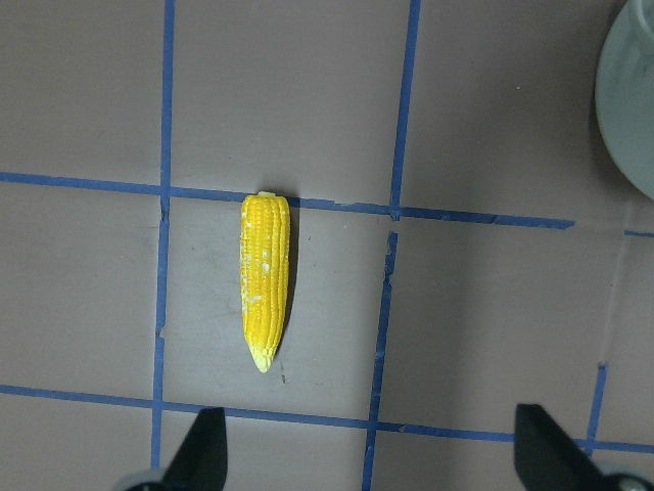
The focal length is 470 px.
Give the straight-line distance between the corn near [264, 212] and the tool tip. Measure in m.
~0.325 m
